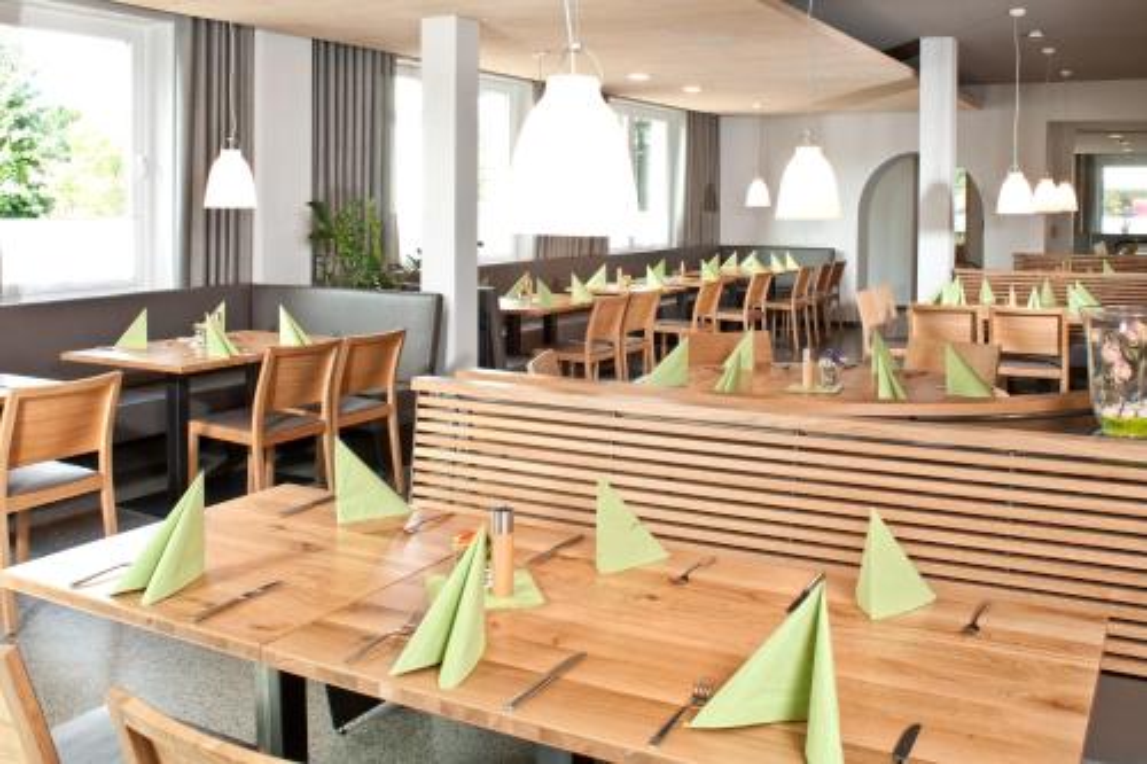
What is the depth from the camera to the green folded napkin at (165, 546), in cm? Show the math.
Opposite edges: (204, 471), (111, 595)
True size across the line of sight ≈ 28.6 cm
Apparent size = √((204 - 111)² + (595 - 471)²) = 155 px
Focal length ≈ 1240 px
Depth = focal length × true size / apparent size = 1240 × 28.6 / 155 = 228.8 cm
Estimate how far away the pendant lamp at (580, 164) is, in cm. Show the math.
Opposite edges: (572, 73), (572, 236)
True size across the line of sight ≈ 31.8 cm
Apparent size = 236 - 73 = 163 px
Depth = focal length × true size / apparent size = 1240 × 31.8 / 163 = 241.9 cm
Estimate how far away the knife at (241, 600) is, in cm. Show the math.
Opposite edges: (194, 619), (280, 580)
True size across the line of sight ≈ 16.8 cm
Apparent size = √((280 - 194)² + (619 - 580)²) = 94 px
Depth = focal length × true size / apparent size = 1240 × 16.8 / 94 = 221.6 cm
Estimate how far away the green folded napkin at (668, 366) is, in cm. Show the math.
Opposite edges: (636, 383), (687, 337)
True size across the line of sight ≈ 25.0 cm
Apparent size = √((687 - 636)² + (383 - 337)²) = 69 px
Depth = focal length × true size / apparent size = 1240 × 25.0 / 69 = 449.3 cm
